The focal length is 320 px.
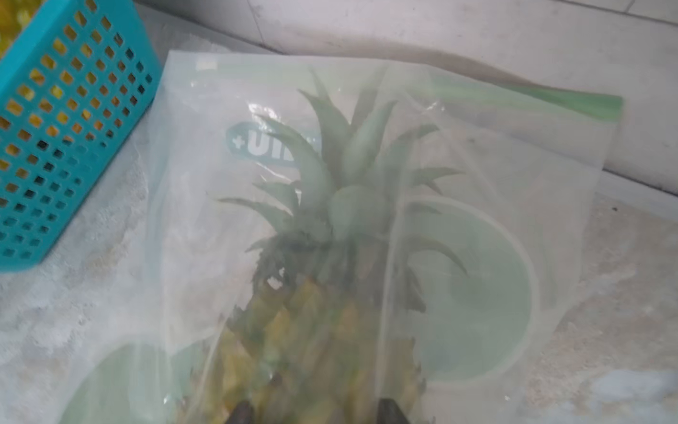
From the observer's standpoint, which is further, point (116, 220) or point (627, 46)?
point (116, 220)

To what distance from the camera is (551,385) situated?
0.580ft

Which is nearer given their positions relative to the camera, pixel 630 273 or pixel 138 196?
pixel 630 273

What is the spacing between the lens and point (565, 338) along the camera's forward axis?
0.603 feet

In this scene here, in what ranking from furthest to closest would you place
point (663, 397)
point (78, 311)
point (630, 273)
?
point (78, 311) → point (630, 273) → point (663, 397)

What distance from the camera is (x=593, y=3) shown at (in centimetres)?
13.8

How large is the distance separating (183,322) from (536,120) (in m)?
0.25

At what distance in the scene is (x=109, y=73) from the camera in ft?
0.76

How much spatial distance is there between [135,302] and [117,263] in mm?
36

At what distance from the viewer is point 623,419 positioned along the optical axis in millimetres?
168

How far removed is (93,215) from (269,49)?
0.19 meters

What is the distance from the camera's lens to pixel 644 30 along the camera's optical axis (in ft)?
0.45

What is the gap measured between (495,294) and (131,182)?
0.929 ft

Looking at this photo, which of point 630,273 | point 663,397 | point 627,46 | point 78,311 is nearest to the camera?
point 627,46

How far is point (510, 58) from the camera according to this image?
0.17 meters

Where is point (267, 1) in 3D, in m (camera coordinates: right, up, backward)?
(-0.049, 0.129, -0.218)

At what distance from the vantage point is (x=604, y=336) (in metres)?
0.18

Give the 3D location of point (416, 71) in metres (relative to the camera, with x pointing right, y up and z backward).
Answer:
(0.046, 0.079, -0.207)

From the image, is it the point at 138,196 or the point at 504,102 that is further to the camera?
the point at 138,196

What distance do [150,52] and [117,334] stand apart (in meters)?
0.21

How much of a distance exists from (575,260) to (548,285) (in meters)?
0.02

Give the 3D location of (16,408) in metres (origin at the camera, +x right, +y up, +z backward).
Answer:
(-0.236, -0.134, -0.210)

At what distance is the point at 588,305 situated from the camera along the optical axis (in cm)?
18.8
